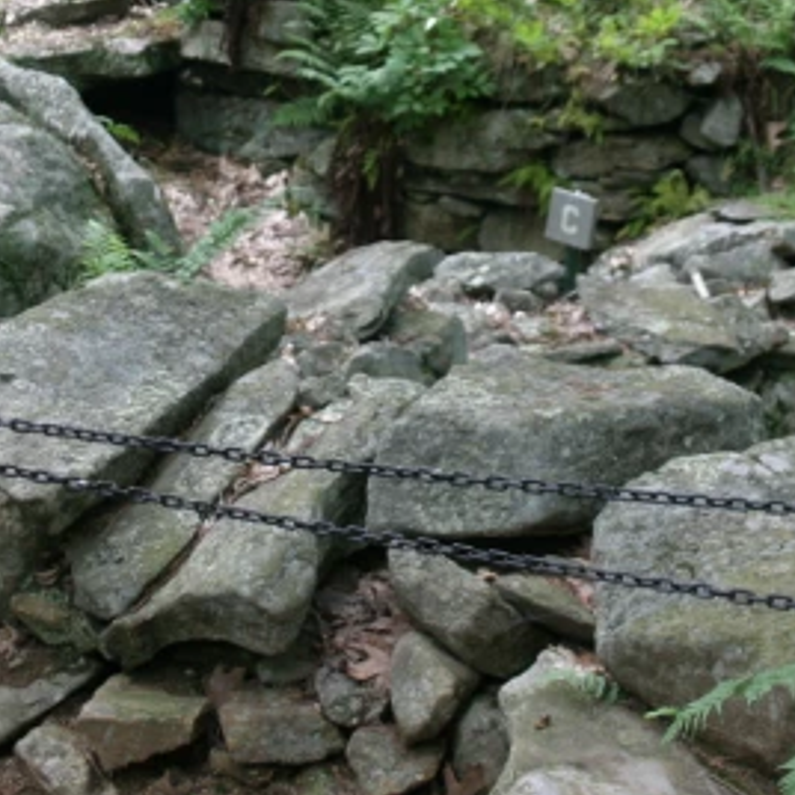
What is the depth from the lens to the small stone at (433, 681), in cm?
430.1
